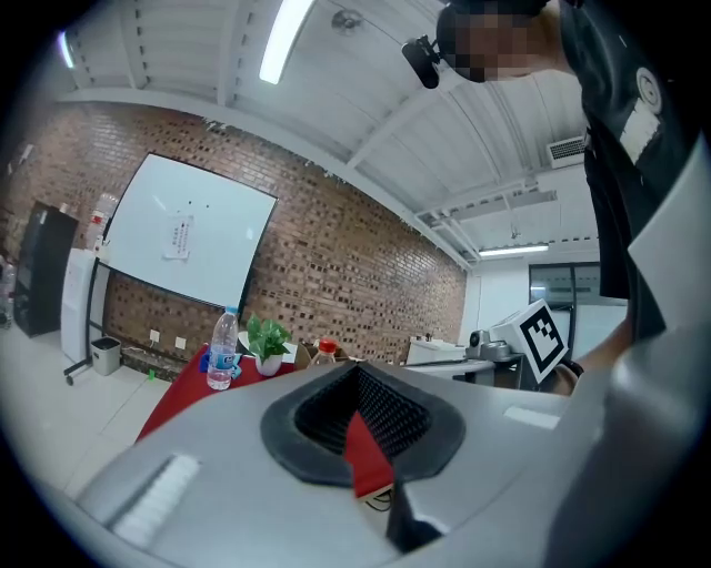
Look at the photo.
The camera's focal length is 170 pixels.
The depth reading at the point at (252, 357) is fifty-nine centimetres.
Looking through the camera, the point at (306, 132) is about one hundred sixty-two centimetres away.
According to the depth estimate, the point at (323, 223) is one hundred seventy-one centimetres from the camera.
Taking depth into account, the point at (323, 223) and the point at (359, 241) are forty-seven centimetres apart.
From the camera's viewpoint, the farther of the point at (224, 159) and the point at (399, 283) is the point at (399, 283).
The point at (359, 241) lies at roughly one hundred ninety-four centimetres from the camera.
